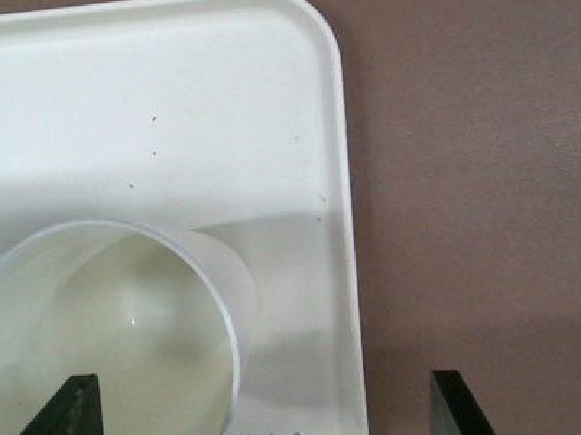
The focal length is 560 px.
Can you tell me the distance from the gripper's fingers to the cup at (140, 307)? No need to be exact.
0.08 m
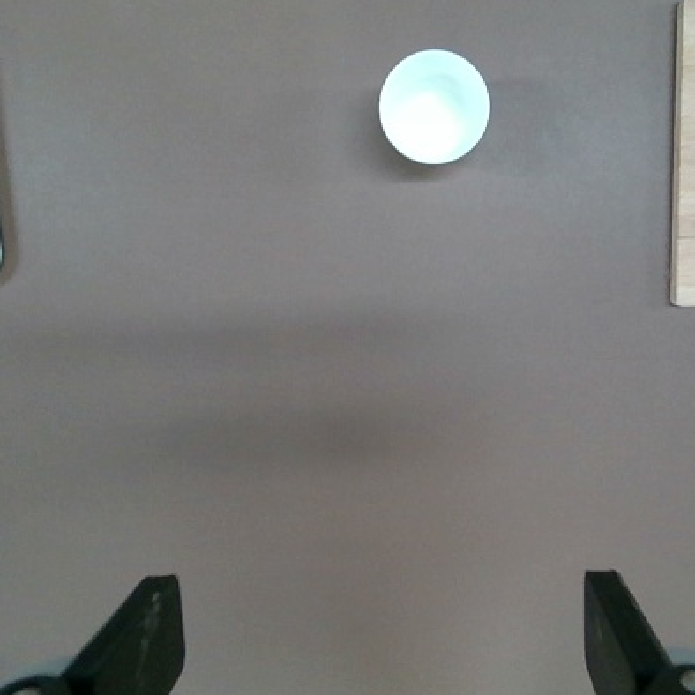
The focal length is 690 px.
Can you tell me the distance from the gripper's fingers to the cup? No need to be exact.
0.39 m
